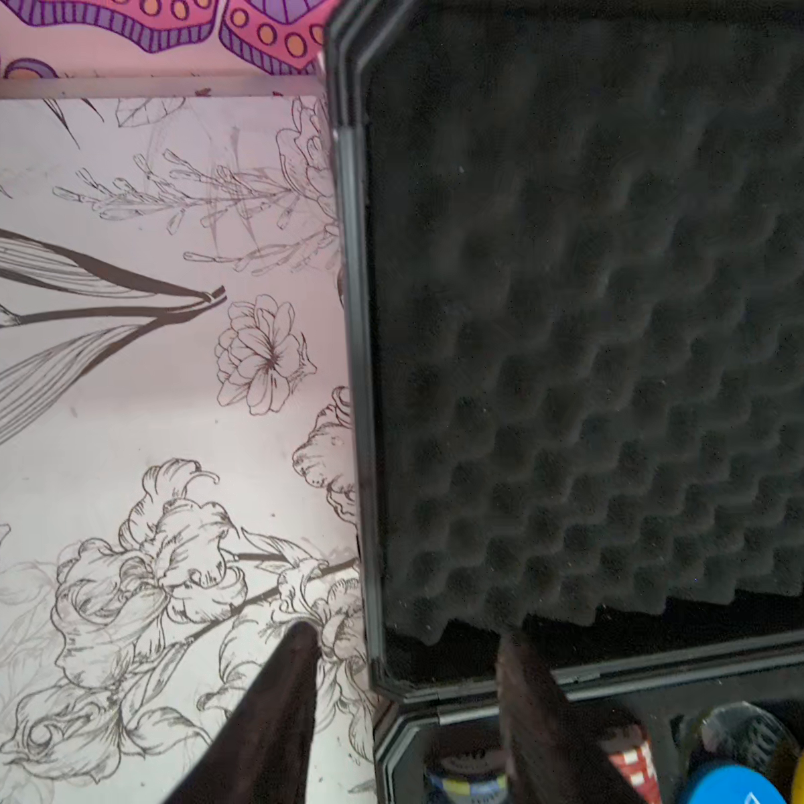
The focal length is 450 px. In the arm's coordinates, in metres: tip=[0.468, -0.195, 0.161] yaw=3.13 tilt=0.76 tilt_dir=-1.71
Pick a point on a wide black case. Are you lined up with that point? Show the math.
Wide black case: at (802, 651)
Spot straight below the gripper: (387, 606)
Offset right in the picture ≈ 0.184 m
Offset up in the picture ≈ -0.026 m
Picture right, in the arm's axes = (cos(yaw), sin(yaw)) = (cos(3.13), sin(3.13)) = (-1.000, 0.012)
Picture up, in the arm's axes = (-sin(yaw), cos(yaw)) = (-0.012, -1.000)
Move = offset right × picture right + offset up × picture up = 0.184 × (-1.000, 0.012) + (-0.026) × (-0.012, -1.000) = (-0.184, 0.028) m
New position = tip + move = (0.468, -0.195) + (-0.184, 0.028) = (0.284, -0.167) m
Distance to move = √((-0.184)² + 0.028²) = 0.186 m
Lined up (within 0.02 m)? 0.186 ≥ 0.02, so no
